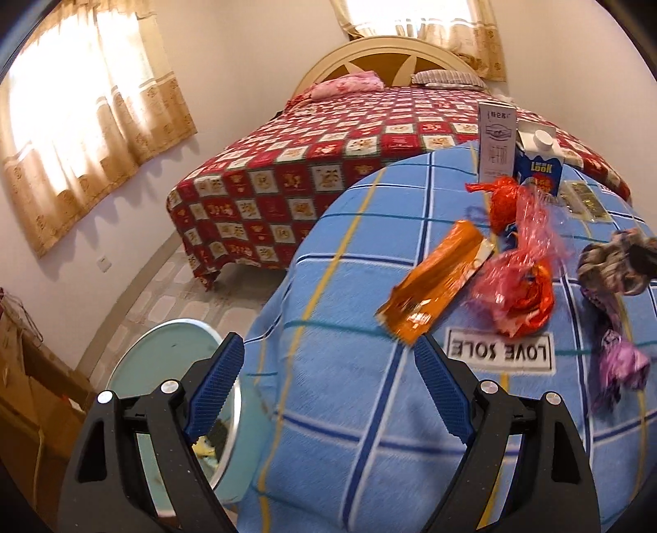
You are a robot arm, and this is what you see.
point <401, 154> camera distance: 53.8 cm
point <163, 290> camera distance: 135.4 cm
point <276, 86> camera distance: 212.9 cm
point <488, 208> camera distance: 26.4 cm
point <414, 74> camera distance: 172.3 cm
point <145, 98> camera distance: 113.1 cm
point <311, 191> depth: 68.4 cm
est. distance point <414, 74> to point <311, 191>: 207.9 cm
